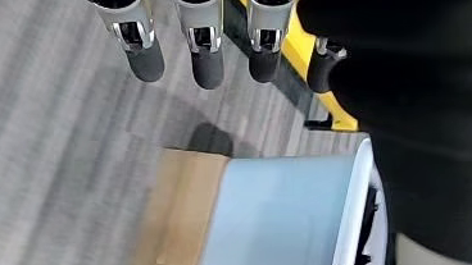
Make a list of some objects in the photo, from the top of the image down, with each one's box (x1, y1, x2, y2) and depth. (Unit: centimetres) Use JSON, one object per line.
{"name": "black item", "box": [126, 40, 164, 82], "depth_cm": 16.7}
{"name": "black item", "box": [191, 47, 224, 90], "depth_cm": 18.5}
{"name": "black item", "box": [249, 50, 281, 83], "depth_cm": 18.4}

